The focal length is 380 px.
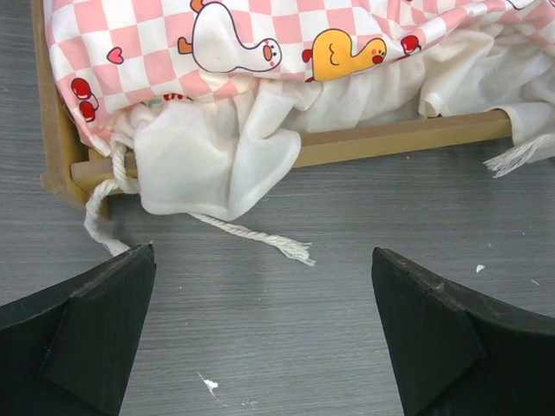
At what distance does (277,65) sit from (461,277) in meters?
0.281

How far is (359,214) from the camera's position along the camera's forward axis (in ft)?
1.181

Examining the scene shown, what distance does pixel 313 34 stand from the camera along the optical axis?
217 mm

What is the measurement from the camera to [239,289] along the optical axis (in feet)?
1.058

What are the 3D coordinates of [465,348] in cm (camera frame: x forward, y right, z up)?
(8.0, 4.0, -3.0)

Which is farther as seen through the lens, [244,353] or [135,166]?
[244,353]

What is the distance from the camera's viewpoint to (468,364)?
7.9 centimetres

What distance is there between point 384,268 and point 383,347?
23.8 cm

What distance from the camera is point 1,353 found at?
0.206 feet

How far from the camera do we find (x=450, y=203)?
383mm

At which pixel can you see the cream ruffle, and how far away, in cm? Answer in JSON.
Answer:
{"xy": [205, 156], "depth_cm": 21.7}

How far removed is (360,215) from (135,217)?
0.204 m

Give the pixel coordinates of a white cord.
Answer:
(248, 235)

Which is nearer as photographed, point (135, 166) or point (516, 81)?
point (135, 166)

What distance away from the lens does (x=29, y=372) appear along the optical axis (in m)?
0.070

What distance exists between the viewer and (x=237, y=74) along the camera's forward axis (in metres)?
0.222

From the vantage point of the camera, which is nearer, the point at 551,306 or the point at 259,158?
the point at 259,158

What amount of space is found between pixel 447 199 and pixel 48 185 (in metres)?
0.350

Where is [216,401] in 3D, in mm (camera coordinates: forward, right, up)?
(301, -50, -158)
